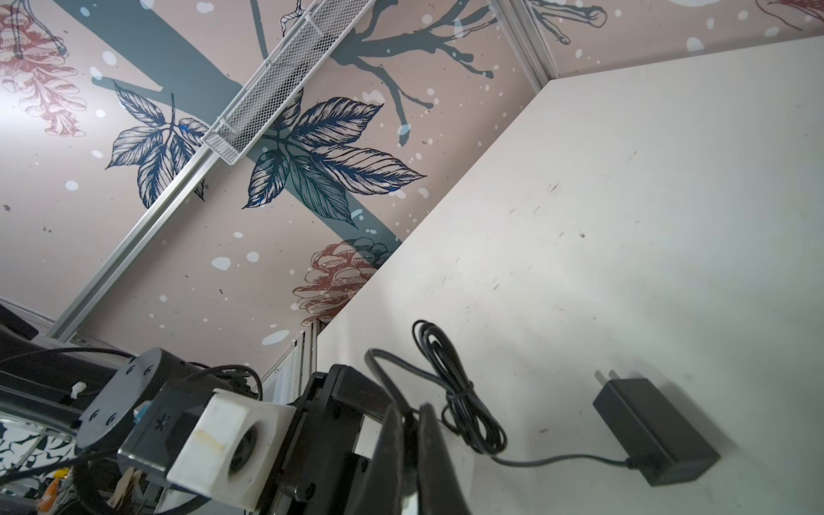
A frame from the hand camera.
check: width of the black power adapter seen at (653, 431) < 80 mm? yes
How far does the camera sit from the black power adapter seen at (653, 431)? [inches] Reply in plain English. The z-distance from the camera to the black power adapter seen at (653, 431) is 6.6 in.
